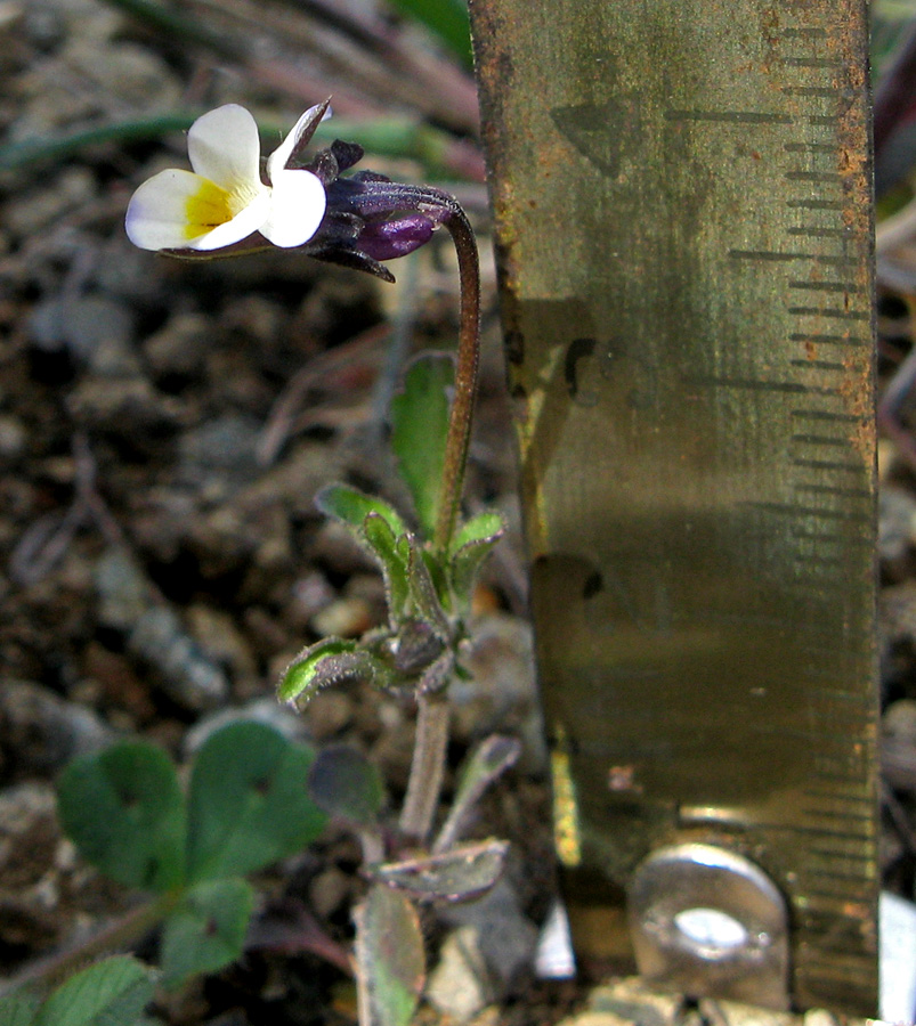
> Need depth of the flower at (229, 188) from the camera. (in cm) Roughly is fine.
about 7 cm
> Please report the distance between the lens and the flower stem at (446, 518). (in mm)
about 71 mm
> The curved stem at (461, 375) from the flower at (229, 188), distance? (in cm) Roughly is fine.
about 1 cm
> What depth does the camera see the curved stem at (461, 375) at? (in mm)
about 68 mm
